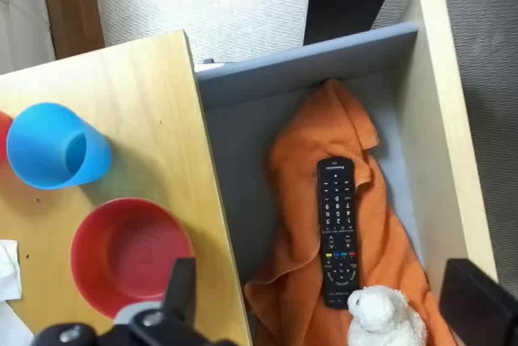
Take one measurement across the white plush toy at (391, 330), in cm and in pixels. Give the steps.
Real size: about 9.9 cm
Endpoints: (348, 332), (425, 330)
Size in pixels = sqrt((425 - 348)^2 + (332 - 330)^2) = 77 px
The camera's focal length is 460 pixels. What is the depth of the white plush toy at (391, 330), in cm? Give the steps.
Depth = focal length * real size / size in pixels = 460 * 9.9 / 77 = 59.1 cm
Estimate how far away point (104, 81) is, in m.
0.48
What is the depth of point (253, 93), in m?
0.64
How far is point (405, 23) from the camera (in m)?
0.52
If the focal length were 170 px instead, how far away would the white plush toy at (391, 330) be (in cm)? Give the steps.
Depth = focal length * real size / size in pixels = 170 * 9.9 / 77 = 21.9 cm
